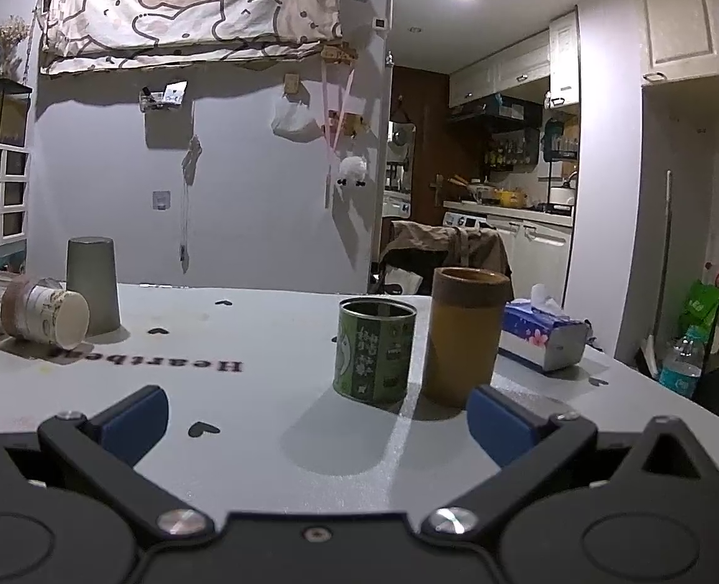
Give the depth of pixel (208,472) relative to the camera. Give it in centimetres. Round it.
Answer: It's about 28 cm away.
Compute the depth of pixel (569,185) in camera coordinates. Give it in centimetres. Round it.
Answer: It's about 220 cm away.
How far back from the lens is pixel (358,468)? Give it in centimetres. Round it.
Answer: The camera is 31 cm from pixel (358,468).
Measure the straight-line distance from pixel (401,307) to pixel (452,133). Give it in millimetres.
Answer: Just about 3444 mm.
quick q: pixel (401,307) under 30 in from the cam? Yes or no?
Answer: Yes.
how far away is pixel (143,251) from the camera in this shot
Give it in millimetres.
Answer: Maybe 1309 mm.
